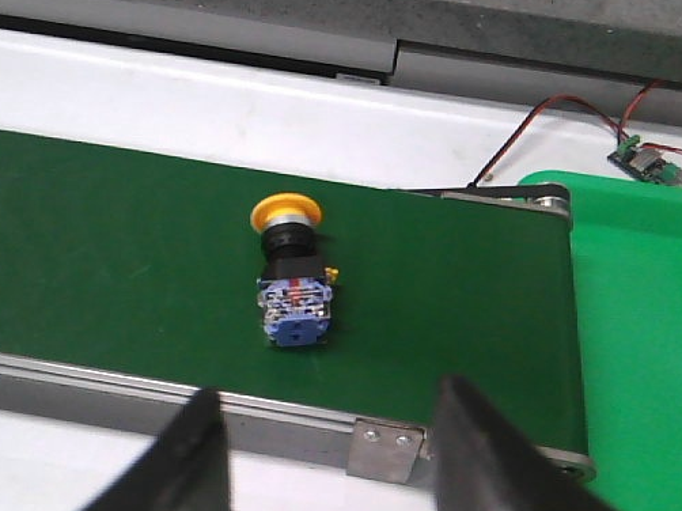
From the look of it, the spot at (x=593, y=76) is 21.4 inches from the camera.
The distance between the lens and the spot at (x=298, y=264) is 12.9 inches.
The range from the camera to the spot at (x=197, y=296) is 13.8 inches.
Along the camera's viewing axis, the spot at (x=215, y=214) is 15.1 inches out.
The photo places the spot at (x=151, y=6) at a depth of 21.1 inches.
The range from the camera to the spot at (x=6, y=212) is 14.6 inches.
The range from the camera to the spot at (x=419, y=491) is 14.5 inches.
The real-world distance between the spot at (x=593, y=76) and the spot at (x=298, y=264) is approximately 13.5 inches.
